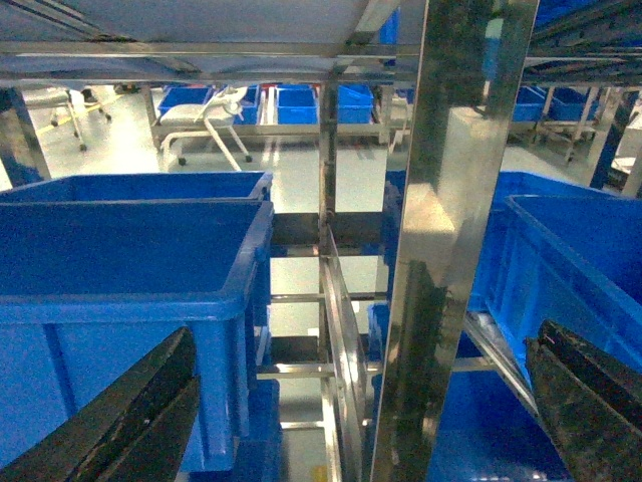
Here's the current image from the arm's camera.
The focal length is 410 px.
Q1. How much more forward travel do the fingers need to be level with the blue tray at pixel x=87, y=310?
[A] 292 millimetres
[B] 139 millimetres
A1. B

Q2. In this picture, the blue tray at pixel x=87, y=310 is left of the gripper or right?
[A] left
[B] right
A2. A

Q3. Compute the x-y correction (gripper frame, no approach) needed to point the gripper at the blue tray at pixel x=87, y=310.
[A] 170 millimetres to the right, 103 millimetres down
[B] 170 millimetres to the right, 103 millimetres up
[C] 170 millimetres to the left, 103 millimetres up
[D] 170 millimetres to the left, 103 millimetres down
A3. D

